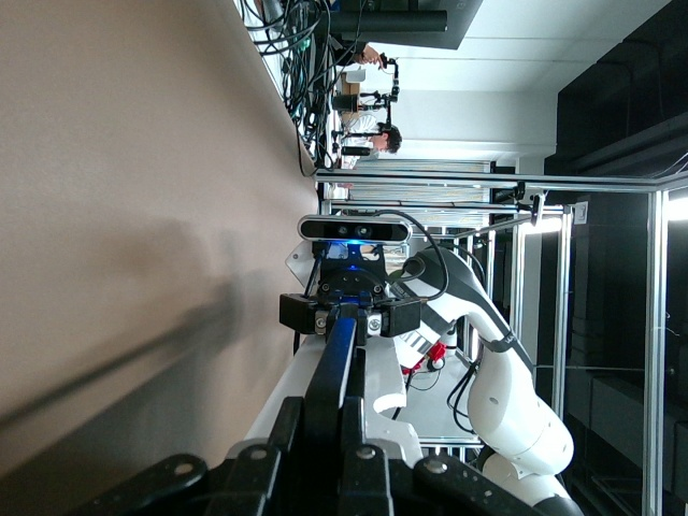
The depth at the handle at pixel (337, 348) is 0.189 metres.
A string stretched from the spot at (252, 178) to the handle at pixel (337, 348) would measure 0.472 metres.
Measured from the camera, the farther of the spot at (188, 248) and the spot at (36, 291) is the spot at (188, 248).
The 3D distance between the spot at (242, 86) and the spot at (302, 269) comes to 0.275 metres.
The spot at (460, 487) is at a depth of 0.100 metres.
